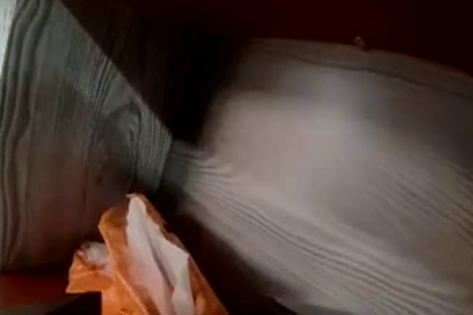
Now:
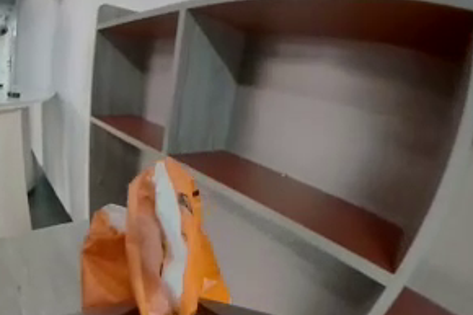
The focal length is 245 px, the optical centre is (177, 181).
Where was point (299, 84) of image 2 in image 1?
[291, 165]
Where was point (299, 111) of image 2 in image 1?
[279, 233]
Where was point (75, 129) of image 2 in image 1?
hidden
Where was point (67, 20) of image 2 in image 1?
hidden
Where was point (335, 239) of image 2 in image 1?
out of view
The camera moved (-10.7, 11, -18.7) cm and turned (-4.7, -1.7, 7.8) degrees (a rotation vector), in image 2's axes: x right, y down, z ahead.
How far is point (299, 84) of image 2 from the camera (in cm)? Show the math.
Same point in image 1: (291, 165)
Lens distortion: too large to triangulate
Depth: about 31.4 cm
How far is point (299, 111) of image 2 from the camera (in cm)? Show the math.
Same point in image 1: (279, 233)
Lens distortion: too large to triangulate
Depth: about 32.1 cm
